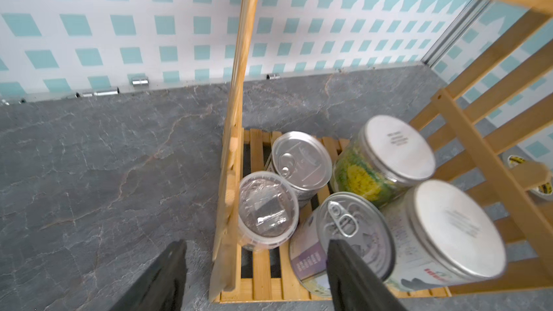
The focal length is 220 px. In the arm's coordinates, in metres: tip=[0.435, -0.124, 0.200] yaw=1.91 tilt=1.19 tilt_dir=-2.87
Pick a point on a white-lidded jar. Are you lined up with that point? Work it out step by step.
White-lidded jar: pixel (446, 237)
Where the gripper would land if lowered vertically: (224, 301)
Error right in the picture: about 0.187 m
Error up in the picture: about 0.037 m
Picture right, in the arm's axes = (cos(yaw), sin(yaw)) = (cos(1.91), sin(1.91)) = (-0.333, 0.943)
Picture up, in the arm's axes = (-sin(yaw), cos(yaw)) = (-0.943, -0.333)
Move = error right * picture right + error up * picture up = 0.187 * (-0.333, 0.943) + 0.037 * (-0.943, -0.333) = (-0.097, 0.164) m
Target = tip + move = (0.435, -0.124) + (-0.097, 0.164) = (0.338, 0.040) m
Distance to move = sqrt((-0.097)^2 + 0.164^2) = 0.191 m
Lined up (within 0.02 m)? 0.191 >= 0.02, so no
